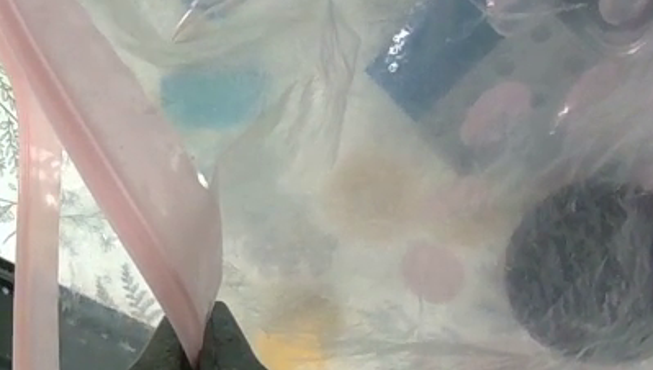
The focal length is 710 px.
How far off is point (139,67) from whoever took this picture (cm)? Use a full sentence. The image puts point (139,67) at a depth of 35.8 cm.
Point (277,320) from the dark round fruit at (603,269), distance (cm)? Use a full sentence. A string stretched from point (277,320) to the dark round fruit at (603,269) would measure 14.9 cm.
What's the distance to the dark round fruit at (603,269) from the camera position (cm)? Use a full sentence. The distance between the lens and the dark round fruit at (603,269) is 31.9 cm.
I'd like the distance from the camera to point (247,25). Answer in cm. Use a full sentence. The range from the camera to point (247,25) is 34.1 cm.
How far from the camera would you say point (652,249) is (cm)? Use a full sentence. Relative to the camera, point (652,249) sits at a depth of 31.3 cm.
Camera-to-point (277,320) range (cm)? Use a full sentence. The image puts point (277,320) at a depth of 35.8 cm.
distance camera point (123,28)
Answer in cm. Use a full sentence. Relative to the camera, point (123,28) sits at a depth of 35.7 cm.
